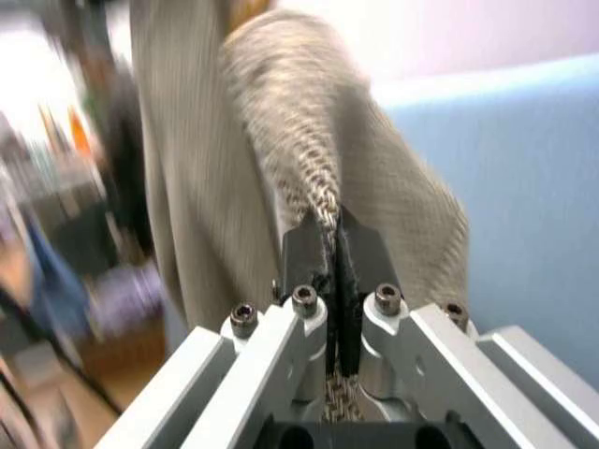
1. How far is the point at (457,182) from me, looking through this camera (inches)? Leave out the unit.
24.9
